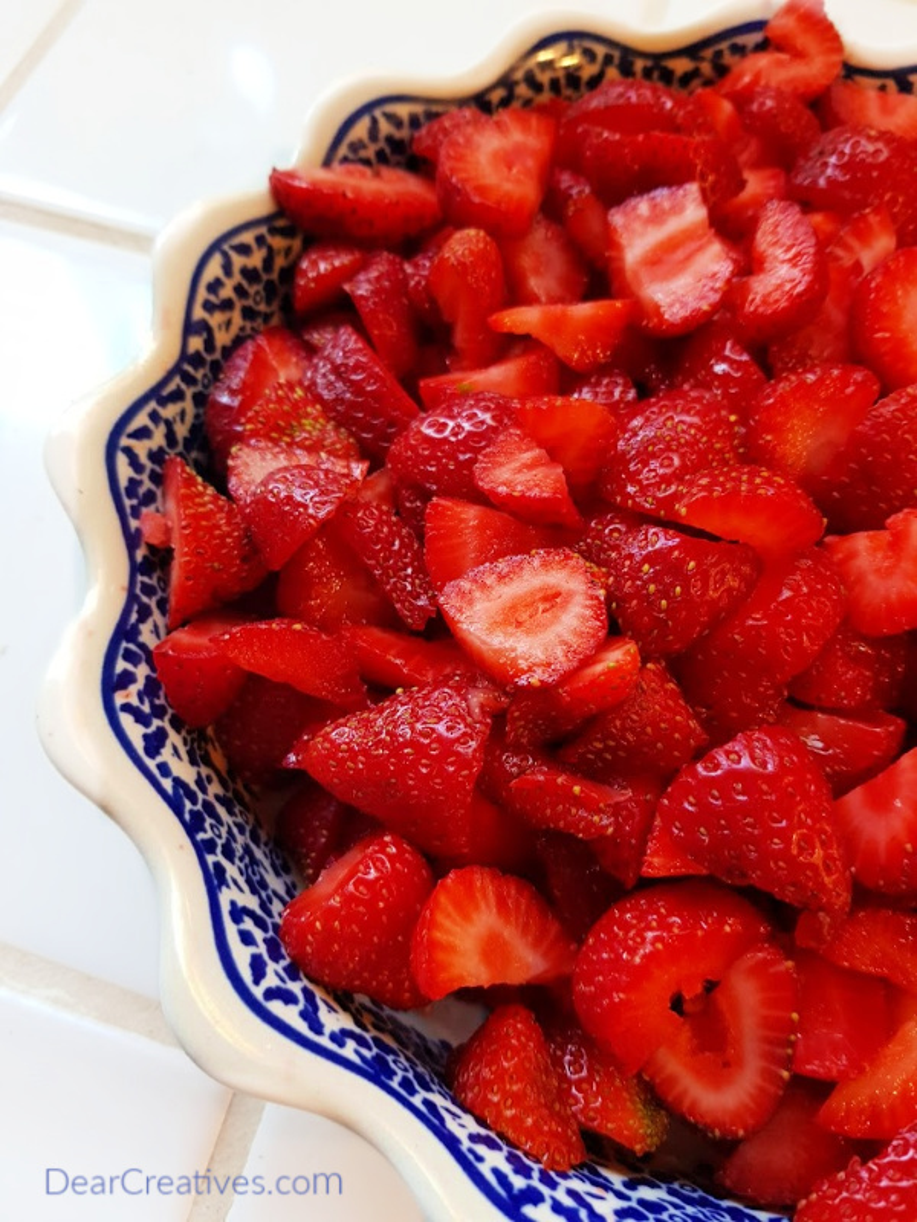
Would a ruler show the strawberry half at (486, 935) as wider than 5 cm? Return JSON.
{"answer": false}
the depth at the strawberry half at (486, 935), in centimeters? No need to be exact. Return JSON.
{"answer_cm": 26}
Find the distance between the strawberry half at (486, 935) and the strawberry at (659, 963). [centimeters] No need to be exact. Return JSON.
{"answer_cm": 3}
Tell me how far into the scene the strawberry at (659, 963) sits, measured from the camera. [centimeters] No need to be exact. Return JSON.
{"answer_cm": 26}
